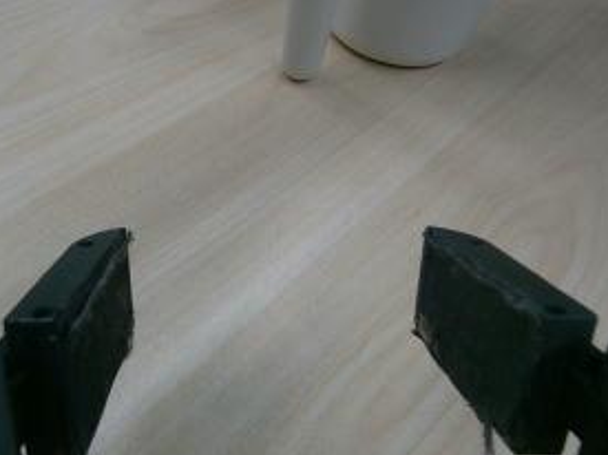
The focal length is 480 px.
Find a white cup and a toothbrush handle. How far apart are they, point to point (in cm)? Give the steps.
White cup: at (399, 7), depth ≈ 19.8 cm
Toothbrush handle: at (308, 32), depth ≈ 20.0 cm
Difference in the image plane ≈ 3.9 cm
Depth difference = 20.0 − 19.8 = 0.2 cm
Distance = √(difference in the image plane² + depth difference²) = √(3.9² + 0.2²) = 3.9 cm
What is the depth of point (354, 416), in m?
0.130
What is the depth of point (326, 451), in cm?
12.4
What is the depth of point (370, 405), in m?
0.132
